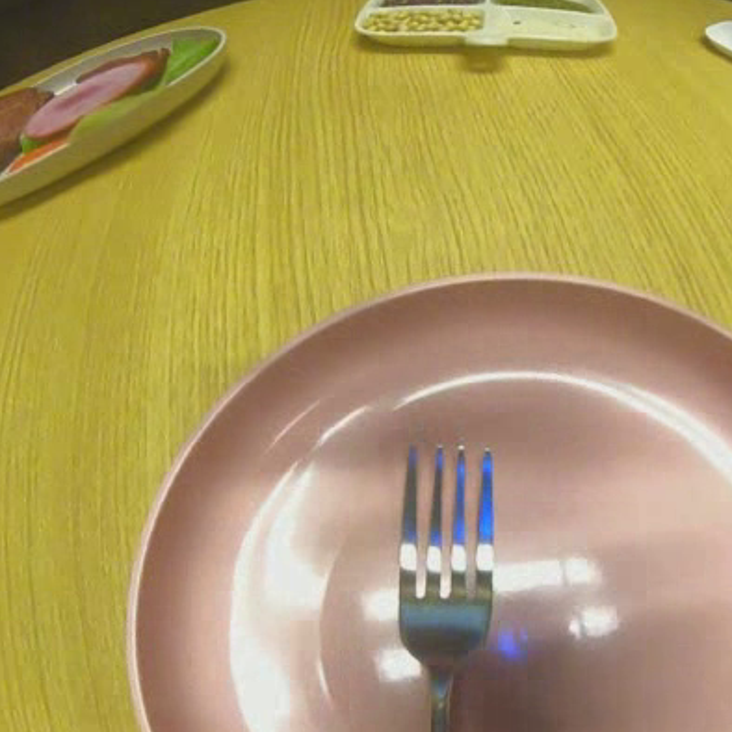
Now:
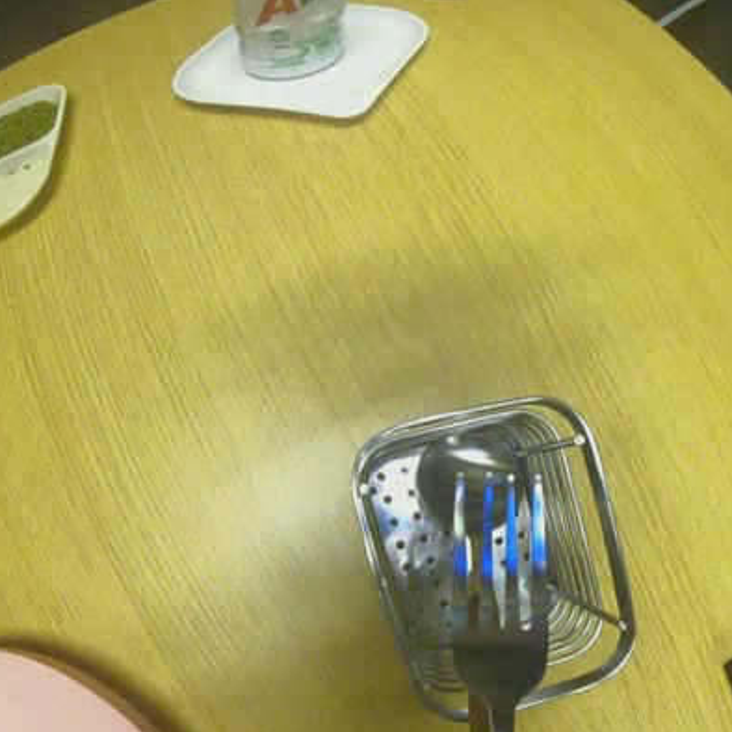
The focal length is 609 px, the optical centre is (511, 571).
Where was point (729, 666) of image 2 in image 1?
out of view
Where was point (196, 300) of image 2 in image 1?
out of view
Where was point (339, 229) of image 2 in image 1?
out of view
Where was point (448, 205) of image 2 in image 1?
out of view
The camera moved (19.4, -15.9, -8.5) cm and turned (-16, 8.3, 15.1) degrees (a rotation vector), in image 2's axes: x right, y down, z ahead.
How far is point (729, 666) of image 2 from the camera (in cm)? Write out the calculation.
Match in image 1: out of view, so can't triangulate
Depth by eye ≈ 32.3 cm
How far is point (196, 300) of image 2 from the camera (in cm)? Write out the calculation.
Match in image 1: out of view, so can't triangulate
Depth by eye ≈ 23.9 cm
